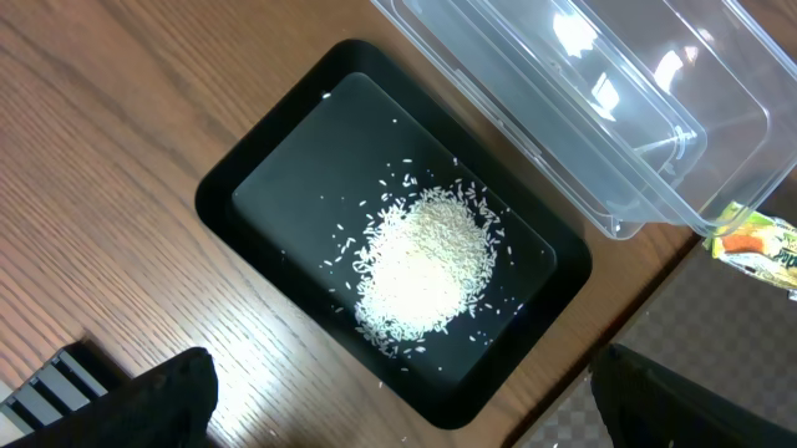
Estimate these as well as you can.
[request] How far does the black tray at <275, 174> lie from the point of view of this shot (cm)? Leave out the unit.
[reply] 33.9
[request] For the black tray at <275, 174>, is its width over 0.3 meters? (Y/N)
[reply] N
